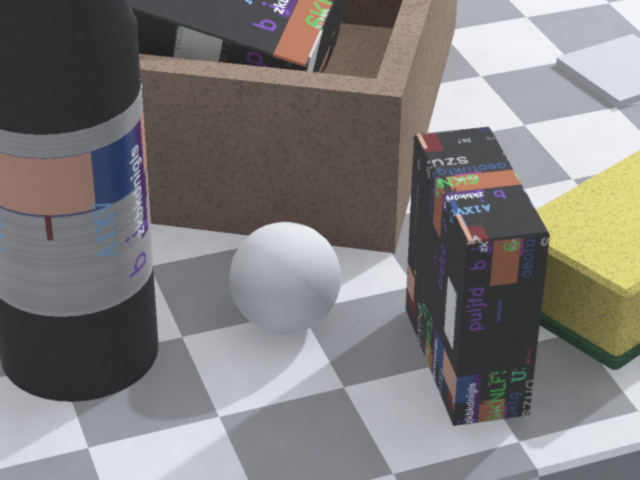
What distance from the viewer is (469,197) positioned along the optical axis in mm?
543

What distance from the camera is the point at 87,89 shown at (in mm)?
507

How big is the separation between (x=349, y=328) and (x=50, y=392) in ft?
0.387

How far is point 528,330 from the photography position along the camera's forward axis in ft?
1.803

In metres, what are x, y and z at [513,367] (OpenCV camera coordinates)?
(0.068, 0.045, 0.558)

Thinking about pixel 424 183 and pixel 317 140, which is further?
pixel 317 140

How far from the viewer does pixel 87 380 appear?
0.574 metres

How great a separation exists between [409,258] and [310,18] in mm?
116

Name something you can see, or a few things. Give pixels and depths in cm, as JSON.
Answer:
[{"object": "ball", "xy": [285, 277], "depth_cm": 58.4}, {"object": "box", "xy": [474, 274], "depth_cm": 53.0}]

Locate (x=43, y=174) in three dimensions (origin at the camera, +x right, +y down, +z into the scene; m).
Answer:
(-0.091, -0.022, 0.521)

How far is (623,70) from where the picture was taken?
2.533ft

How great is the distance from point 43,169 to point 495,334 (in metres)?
0.164

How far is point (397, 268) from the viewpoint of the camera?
2.122ft

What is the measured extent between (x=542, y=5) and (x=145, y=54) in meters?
0.268

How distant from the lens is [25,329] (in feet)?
1.848

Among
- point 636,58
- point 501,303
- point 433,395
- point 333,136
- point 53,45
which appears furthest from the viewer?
point 636,58

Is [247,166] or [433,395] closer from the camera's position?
[433,395]

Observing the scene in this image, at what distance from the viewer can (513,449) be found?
0.560 metres
